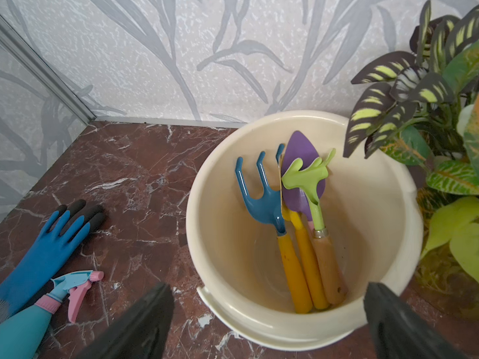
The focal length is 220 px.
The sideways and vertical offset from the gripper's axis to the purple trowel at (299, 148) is 4 cm right and 2 cm down.
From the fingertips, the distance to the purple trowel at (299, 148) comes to 21 cm.
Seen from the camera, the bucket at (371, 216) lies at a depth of 25 cm.
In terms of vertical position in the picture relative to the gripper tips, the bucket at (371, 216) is further up.
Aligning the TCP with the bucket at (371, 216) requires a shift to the right.
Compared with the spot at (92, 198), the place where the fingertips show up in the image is lower.
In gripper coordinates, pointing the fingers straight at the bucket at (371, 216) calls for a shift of 12 cm right and 8 cm down.
